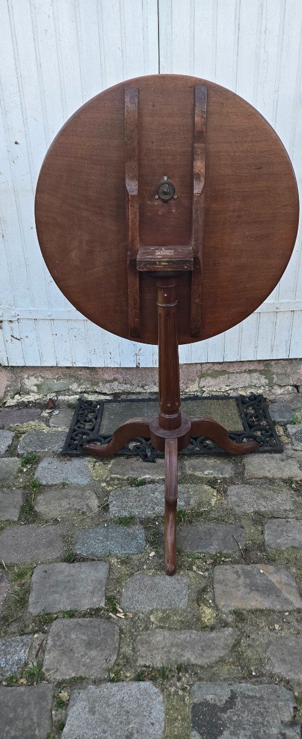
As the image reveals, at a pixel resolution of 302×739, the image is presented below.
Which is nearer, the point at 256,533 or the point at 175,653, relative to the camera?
the point at 175,653

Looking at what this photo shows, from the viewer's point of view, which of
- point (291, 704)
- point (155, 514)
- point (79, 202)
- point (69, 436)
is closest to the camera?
point (291, 704)

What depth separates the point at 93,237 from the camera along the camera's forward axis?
78.2 inches

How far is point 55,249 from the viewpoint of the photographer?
6.63ft

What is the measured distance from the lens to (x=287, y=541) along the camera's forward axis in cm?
216

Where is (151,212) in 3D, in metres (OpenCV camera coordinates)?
(0.00, -0.55, 1.88)

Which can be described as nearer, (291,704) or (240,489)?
(291,704)

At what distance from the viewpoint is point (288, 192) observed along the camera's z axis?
187cm

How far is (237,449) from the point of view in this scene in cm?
270

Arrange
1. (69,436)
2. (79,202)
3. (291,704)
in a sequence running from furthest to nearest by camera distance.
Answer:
(69,436) > (79,202) > (291,704)

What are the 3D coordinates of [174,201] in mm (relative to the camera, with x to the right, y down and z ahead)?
(82, -590, 1867)

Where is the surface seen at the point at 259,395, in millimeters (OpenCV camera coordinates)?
(671, 161, 3271)

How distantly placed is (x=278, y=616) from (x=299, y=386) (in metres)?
1.74

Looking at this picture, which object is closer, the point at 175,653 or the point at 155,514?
the point at 175,653

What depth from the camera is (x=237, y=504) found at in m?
2.39

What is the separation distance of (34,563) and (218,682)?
0.84 metres

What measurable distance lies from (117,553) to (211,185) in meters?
1.45

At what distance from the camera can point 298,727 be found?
152 centimetres

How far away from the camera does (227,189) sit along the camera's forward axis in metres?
1.87

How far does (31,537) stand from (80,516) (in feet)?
0.75

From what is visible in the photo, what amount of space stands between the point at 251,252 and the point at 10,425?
5.94 ft

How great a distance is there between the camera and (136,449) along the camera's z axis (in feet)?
9.25

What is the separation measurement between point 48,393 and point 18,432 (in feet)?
1.39
